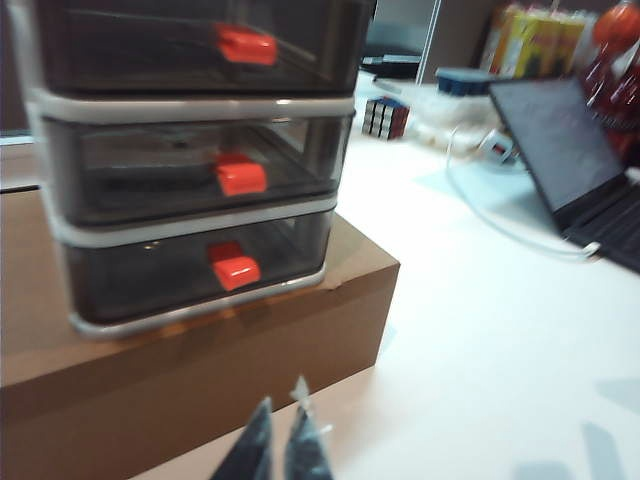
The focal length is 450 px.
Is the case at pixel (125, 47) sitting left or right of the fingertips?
left
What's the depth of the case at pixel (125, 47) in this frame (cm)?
15.9
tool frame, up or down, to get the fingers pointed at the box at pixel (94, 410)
down
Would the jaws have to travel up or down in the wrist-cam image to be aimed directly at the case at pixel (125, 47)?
up
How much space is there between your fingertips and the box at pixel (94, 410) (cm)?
15.8
